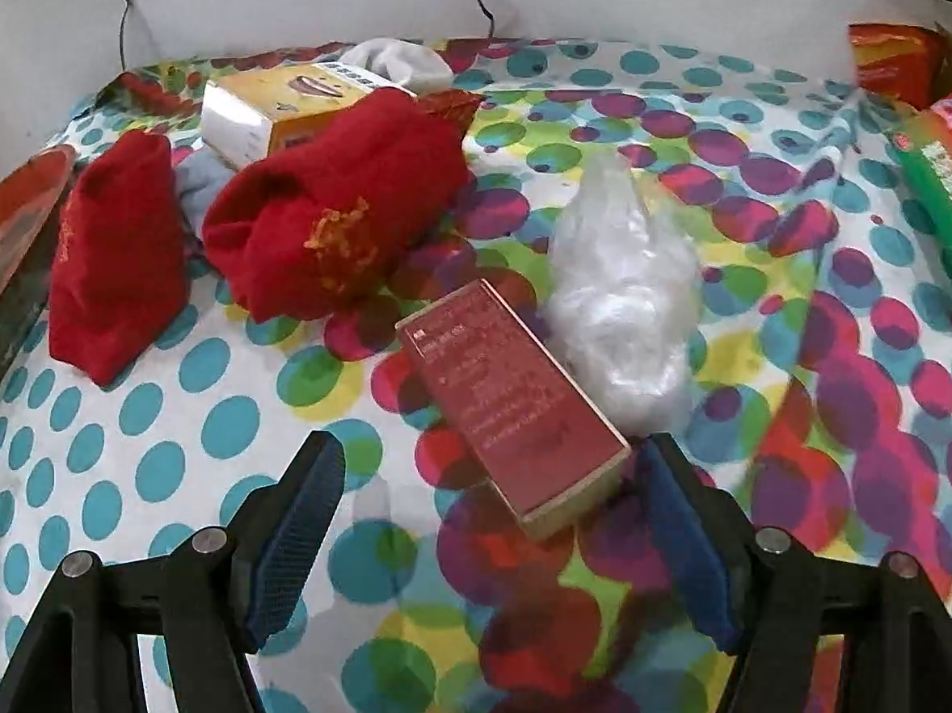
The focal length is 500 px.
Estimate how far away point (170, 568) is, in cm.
6.2
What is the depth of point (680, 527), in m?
0.083
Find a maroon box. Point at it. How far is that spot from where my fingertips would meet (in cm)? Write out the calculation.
Where the fingertips would meet: at (491, 452), depth ≈ 12.9 cm
Maroon box: at (551, 455), depth ≈ 9.8 cm
Forward = object depth − fingertip depth = 9.8 − 12.9 = -3.1 cm
Right of the fingertips ≈ 1.2 cm
Down from the fingertips ≈ -0.8 cm
Total distance = √(forward² + right² + down²) = √((-3.1)² + 1.2² + (-0.8)²) = 3.4 cm
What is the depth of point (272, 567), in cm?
7.0
